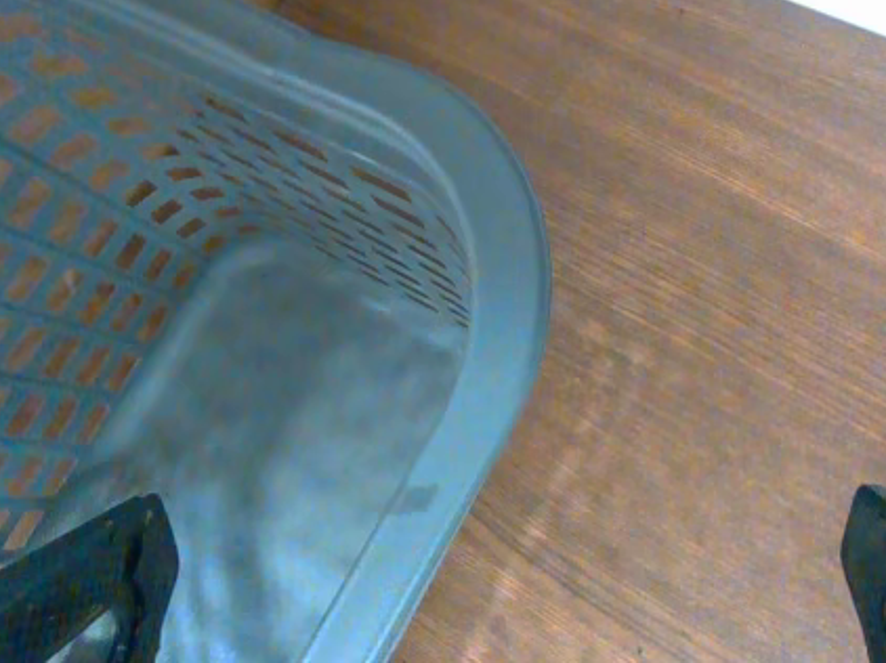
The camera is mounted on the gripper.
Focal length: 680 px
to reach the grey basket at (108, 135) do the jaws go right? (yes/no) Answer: No.
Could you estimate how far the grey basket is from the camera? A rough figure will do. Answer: 35 centimetres.
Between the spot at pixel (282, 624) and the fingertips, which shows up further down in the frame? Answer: The spot at pixel (282, 624).
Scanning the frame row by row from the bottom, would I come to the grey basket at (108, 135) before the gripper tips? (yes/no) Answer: No.
